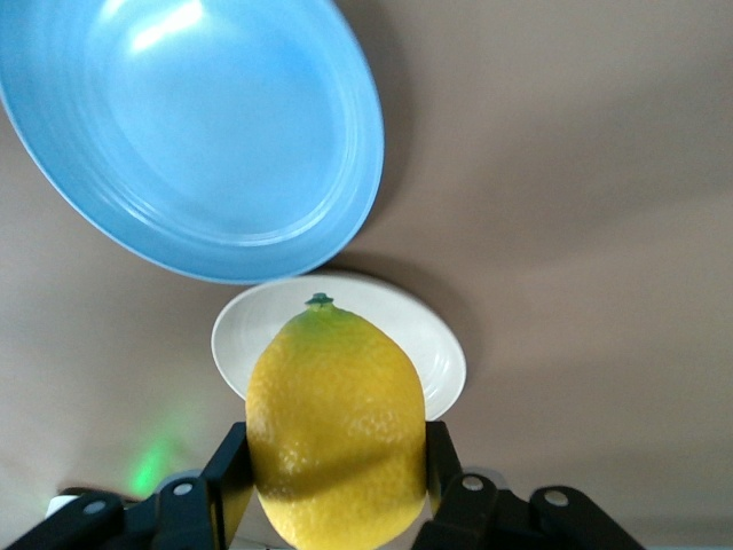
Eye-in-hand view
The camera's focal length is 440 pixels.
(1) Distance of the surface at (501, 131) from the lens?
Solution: 0.234 m
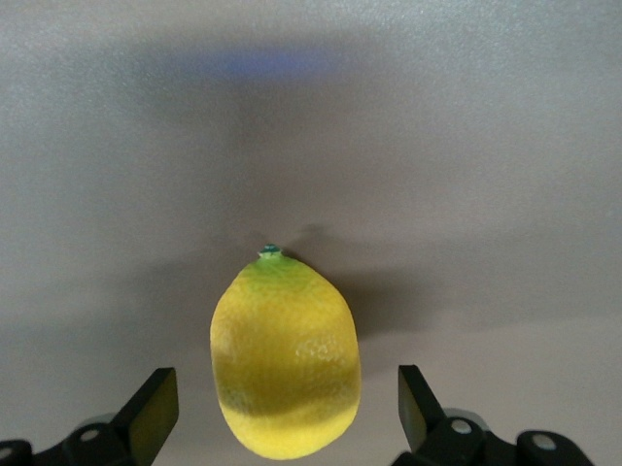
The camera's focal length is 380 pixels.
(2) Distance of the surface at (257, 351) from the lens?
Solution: 0.137 m
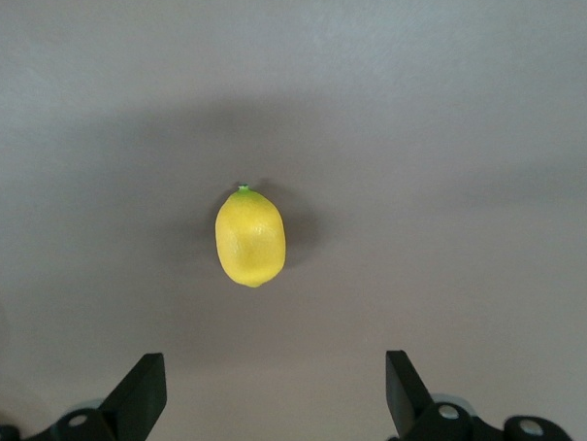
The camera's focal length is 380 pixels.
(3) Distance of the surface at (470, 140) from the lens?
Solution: 0.331 m
